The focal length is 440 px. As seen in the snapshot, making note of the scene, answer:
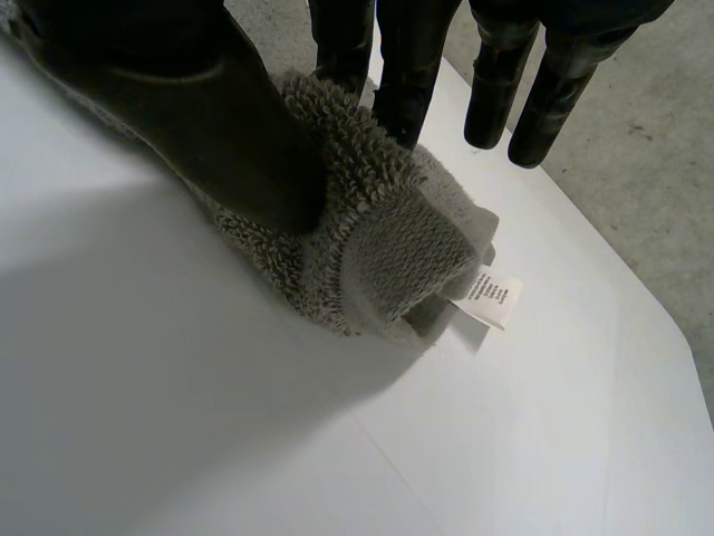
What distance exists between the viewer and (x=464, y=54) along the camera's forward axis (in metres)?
0.595

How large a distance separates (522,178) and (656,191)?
171mm

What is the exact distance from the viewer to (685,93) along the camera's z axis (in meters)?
0.489

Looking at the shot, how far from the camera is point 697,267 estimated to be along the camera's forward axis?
0.527 metres

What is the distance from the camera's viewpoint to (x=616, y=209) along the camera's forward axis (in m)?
0.554

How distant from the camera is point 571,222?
52.6 centimetres

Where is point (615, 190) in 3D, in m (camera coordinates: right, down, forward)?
(0.330, -0.093, 0.549)

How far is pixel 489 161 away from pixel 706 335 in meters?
0.359

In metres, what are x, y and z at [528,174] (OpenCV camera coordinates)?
(0.213, -0.109, 0.533)

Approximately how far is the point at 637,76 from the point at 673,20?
0.195 ft

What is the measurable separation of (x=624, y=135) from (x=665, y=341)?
0.246 m

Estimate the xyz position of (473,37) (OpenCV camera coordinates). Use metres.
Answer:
(0.161, -0.303, 0.583)

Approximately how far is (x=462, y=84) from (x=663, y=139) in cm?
24.8

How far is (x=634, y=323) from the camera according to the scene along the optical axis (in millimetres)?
456

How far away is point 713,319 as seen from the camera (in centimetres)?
53.3

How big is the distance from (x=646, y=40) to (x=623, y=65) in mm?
31

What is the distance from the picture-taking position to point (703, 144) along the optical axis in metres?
0.493

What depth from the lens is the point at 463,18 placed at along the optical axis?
1.916 feet
